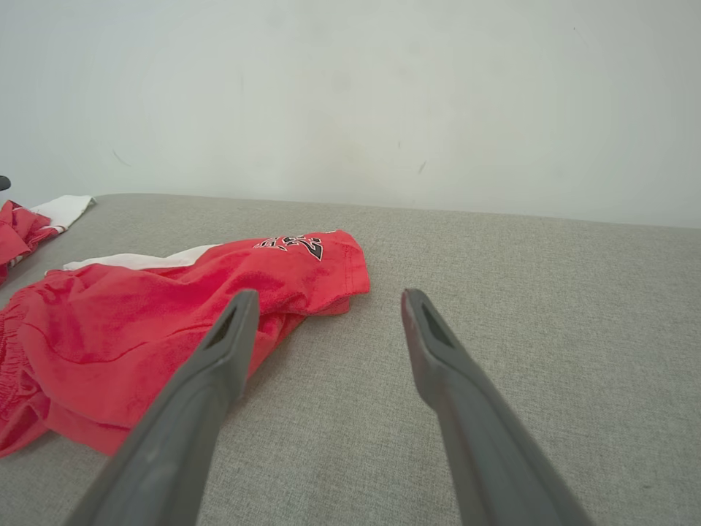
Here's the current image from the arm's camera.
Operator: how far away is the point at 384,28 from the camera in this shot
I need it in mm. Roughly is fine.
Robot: Roughly 428 millimeters.
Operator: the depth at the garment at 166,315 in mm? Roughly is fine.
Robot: Somewhere near 220 millimeters.
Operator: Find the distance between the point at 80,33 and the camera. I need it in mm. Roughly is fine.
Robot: It's roughly 534 millimeters from the lens.
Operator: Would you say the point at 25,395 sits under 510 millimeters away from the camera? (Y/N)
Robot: Y.
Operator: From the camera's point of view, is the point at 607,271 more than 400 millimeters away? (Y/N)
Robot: N.
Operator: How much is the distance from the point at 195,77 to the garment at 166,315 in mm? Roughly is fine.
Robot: It comes to 455 millimeters.
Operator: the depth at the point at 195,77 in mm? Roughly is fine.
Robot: It's about 527 millimeters away.
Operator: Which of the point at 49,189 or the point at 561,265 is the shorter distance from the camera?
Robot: The point at 561,265, it seems.
